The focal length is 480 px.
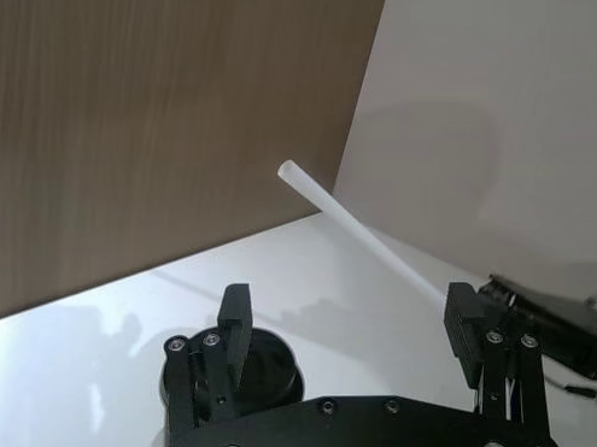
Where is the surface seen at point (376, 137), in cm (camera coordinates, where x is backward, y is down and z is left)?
(-85.3, -15.6, -14.4)

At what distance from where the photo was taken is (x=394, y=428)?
12.4 cm

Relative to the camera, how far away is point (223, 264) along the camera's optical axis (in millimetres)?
603

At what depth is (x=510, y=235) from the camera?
2.478ft

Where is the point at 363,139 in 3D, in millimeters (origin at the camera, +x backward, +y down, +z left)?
(-872, -157, -122)

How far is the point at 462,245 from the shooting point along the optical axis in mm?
811

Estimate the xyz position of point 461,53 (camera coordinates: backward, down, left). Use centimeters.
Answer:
(-72.2, -26.9, -25.8)

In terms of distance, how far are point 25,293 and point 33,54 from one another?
215 mm

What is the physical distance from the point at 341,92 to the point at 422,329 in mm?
423

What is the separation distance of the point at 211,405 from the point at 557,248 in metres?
0.716

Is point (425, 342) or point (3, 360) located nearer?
point (3, 360)

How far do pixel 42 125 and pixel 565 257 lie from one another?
71.3 cm

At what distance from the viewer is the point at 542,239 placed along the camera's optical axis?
0.726m

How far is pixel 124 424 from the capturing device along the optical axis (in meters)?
0.370

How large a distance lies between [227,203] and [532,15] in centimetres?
51.0

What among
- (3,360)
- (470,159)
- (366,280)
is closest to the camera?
(3,360)

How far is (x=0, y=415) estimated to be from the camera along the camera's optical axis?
36.4cm

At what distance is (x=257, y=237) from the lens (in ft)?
2.244

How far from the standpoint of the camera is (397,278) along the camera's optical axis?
2.097ft

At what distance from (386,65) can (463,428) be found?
2.514ft

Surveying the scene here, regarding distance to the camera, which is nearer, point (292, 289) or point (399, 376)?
point (399, 376)

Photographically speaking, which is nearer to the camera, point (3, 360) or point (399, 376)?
point (3, 360)

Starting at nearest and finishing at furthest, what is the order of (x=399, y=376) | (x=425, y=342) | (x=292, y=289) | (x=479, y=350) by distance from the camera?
(x=479, y=350) < (x=399, y=376) < (x=425, y=342) < (x=292, y=289)
